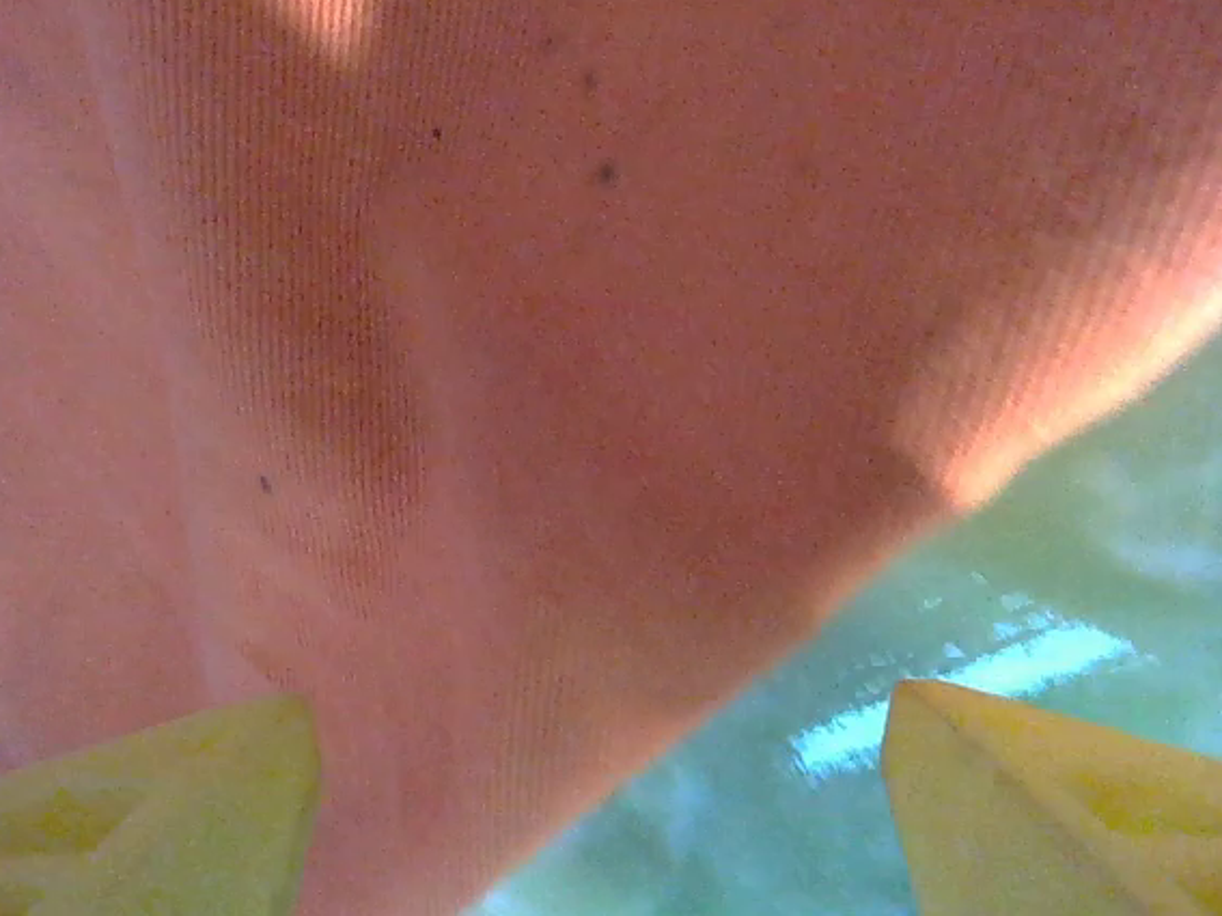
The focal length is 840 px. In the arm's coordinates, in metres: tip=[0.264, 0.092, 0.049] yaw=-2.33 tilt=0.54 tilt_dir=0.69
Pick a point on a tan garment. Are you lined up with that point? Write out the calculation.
Tan garment: at (453, 302)
Spot straight below the gripper: (709, 591)
Offset right in the image ≈ -0.039 m
Offset up in the image ≈ 0.037 m
Image right, in the arm's axes = (cos(yaw), sin(yaw)) = (cos(-2.33), sin(-2.33)) = (-0.688, -0.725)
Image up, in the arm's axes = (-sin(yaw), cos(yaw)) = (0.725, -0.688)
Move = offset right · image right + offset up · image up = -0.039 · (-0.688, -0.725) + 0.037 · (0.725, -0.688) = (0.054, 0.003) m
Goal = tip + move = (0.264, 0.092) + (0.054, 0.003) = (0.318, 0.095) m
Distance to move = √(0.054² + 0.003²) = 0.054 m
Lined up (within 0.02 m)? 0.054 ≥ 0.02, so no
